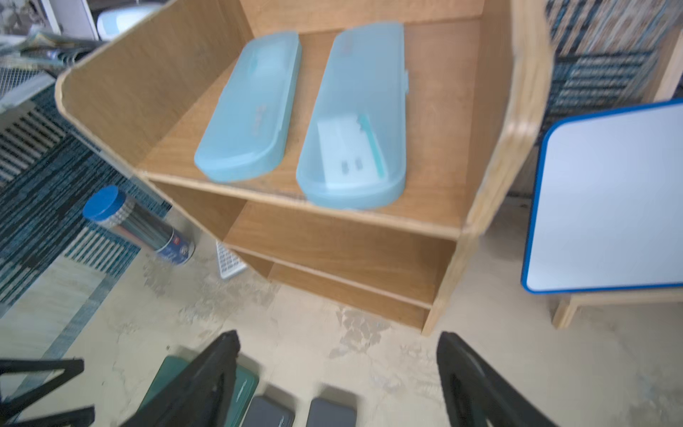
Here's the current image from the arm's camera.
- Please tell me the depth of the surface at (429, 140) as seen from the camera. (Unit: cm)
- Maybe 17.8 cm.
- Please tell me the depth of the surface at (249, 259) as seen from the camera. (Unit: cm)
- Maybe 43.2 cm.
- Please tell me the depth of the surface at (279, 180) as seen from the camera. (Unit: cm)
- Maybe 18.9 cm.
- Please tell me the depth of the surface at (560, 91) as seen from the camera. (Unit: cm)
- Maybe 34.7 cm.
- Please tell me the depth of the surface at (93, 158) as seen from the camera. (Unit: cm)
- Maybe 57.5 cm.
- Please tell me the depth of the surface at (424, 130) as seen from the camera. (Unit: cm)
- Maybe 18.4 cm.
